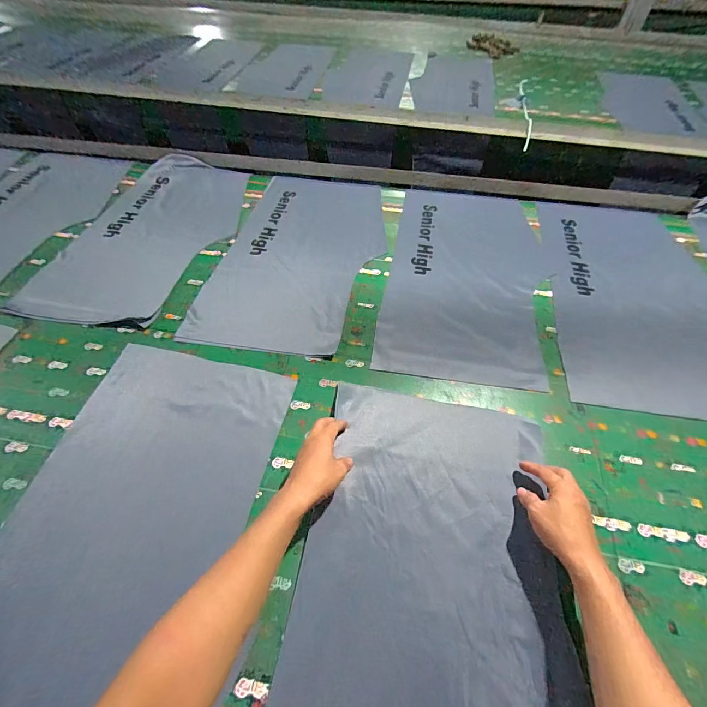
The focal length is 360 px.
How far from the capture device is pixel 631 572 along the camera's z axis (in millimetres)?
482

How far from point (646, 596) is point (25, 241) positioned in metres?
1.716

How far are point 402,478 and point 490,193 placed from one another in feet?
2.975

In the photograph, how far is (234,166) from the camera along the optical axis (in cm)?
111.5

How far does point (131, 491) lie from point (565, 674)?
23.49 inches

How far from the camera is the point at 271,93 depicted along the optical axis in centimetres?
151.0

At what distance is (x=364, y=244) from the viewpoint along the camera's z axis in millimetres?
888

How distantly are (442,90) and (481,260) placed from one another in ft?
3.871

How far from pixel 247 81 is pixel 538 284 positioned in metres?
1.609

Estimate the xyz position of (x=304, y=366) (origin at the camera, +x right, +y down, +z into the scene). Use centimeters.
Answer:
(-9.0, 2.4, 66.1)

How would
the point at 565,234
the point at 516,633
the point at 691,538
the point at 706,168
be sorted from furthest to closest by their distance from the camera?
the point at 706,168
the point at 565,234
the point at 691,538
the point at 516,633

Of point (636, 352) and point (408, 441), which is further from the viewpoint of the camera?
point (636, 352)

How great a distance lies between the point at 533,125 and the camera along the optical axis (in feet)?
4.472

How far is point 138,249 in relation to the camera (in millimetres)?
915

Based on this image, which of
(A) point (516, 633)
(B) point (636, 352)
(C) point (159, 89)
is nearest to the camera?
(A) point (516, 633)

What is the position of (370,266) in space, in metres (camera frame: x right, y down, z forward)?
(0.038, -0.201, 0.838)

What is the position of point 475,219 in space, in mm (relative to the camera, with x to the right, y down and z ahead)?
(327, -358, 971)

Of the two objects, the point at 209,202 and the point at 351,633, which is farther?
the point at 209,202

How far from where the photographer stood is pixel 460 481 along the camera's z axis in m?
0.545

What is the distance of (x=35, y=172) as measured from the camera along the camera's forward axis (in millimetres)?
1169

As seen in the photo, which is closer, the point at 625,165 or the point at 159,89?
the point at 625,165

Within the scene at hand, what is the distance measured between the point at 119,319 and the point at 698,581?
3.427 ft

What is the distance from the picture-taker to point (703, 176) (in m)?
1.271
